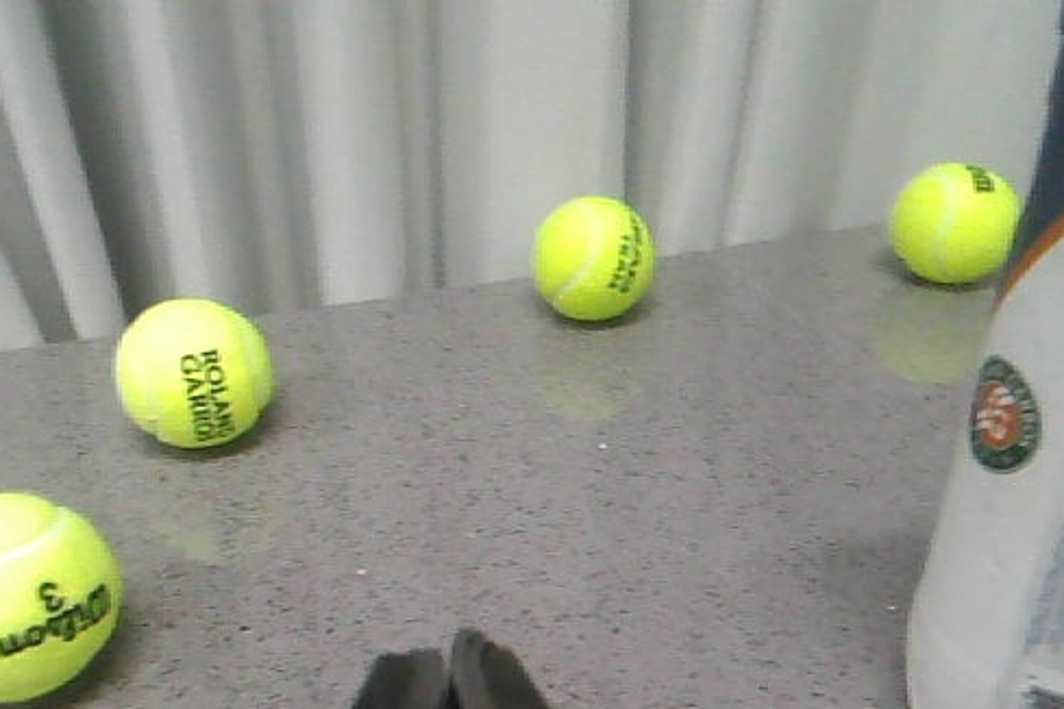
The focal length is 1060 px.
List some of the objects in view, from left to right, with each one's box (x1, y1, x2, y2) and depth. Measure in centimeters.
1. yellow tennis ball: [115, 298, 274, 448]; 45.3 cm
2. yellow tennis ball: [533, 196, 655, 322]; 54.7 cm
3. yellow tennis ball: [890, 163, 1020, 285]; 58.1 cm

